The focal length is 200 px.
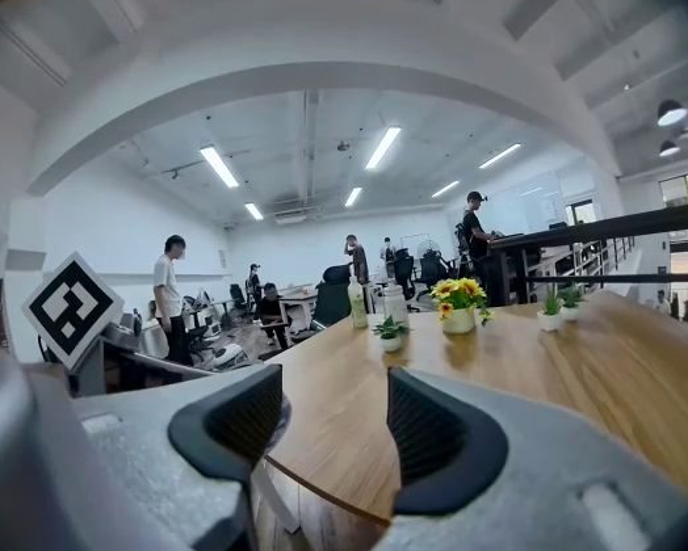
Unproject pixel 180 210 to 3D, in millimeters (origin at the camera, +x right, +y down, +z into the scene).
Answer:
(-3584, -1429, 3496)

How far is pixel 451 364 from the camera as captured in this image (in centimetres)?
41.7

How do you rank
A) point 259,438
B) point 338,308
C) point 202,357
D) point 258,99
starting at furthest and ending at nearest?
1. point 202,357
2. point 258,99
3. point 338,308
4. point 259,438

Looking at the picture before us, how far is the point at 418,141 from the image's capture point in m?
3.553

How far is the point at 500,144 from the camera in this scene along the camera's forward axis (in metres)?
3.517

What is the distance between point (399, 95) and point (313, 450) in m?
3.827

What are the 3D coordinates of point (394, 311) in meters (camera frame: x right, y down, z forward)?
(0.177, 0.126, 0.679)

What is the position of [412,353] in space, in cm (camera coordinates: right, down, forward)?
(19.1, 21.6, 51.6)

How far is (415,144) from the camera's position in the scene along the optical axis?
3696 mm

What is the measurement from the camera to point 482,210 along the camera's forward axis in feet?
15.260

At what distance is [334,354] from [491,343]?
45.4cm

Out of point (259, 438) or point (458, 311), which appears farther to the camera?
point (458, 311)

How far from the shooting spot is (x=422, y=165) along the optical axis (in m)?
4.552

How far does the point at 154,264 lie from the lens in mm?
2625

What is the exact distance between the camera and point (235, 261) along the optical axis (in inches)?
219.11

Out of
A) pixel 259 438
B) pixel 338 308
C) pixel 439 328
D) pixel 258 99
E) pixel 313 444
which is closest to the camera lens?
pixel 259 438

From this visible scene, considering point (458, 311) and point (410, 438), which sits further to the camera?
point (458, 311)

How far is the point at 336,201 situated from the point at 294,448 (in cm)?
581.9

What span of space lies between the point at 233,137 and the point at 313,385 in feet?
12.021

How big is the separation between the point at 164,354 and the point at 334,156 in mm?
4885

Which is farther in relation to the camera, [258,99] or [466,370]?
[258,99]

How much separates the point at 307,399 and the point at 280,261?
557.4 centimetres

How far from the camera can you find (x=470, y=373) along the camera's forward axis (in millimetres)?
361
